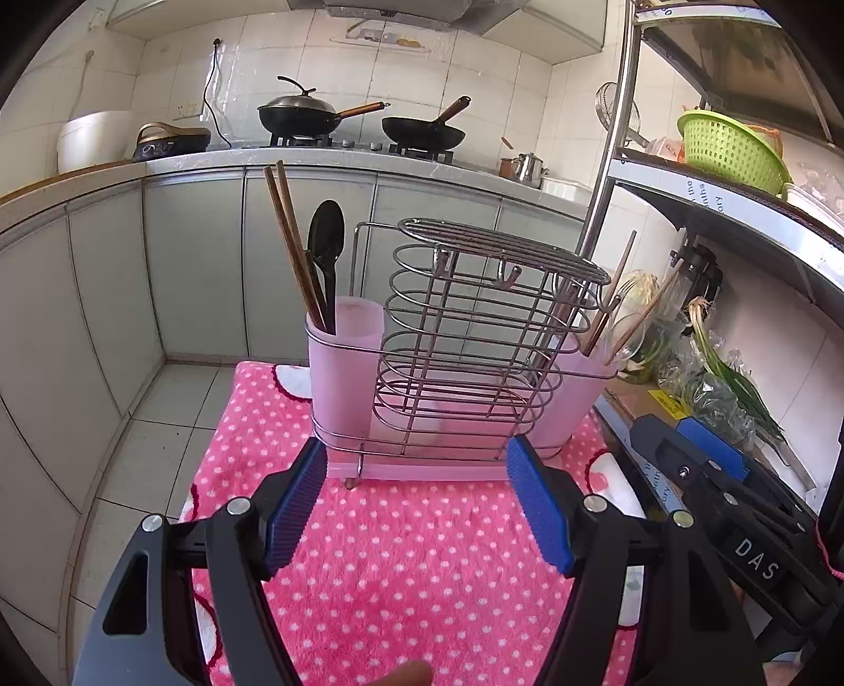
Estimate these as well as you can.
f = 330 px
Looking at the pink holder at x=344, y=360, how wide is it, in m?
0.05m
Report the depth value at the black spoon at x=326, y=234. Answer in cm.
23cm
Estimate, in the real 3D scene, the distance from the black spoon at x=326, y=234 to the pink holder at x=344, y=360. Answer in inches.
4in
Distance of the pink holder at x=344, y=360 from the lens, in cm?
23cm
